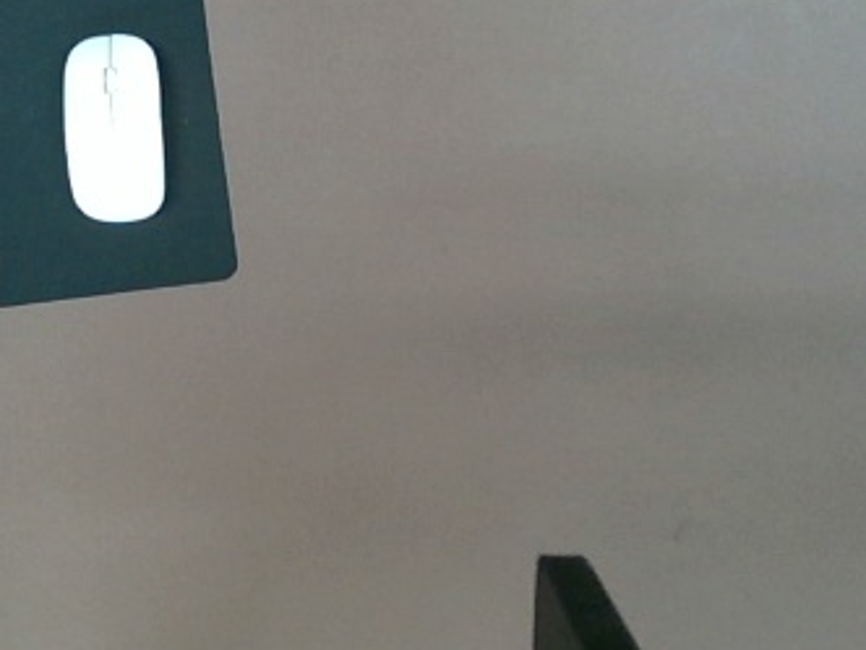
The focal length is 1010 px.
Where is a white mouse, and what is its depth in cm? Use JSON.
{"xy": [116, 129], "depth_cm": 61.5}
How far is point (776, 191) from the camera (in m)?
0.640
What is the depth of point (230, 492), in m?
0.660
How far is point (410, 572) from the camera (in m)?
0.671
